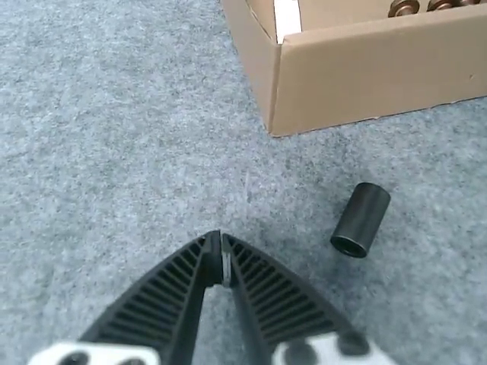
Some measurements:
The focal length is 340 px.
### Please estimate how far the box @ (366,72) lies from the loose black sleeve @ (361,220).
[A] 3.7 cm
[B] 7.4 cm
B

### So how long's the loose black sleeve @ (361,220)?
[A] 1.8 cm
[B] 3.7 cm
B

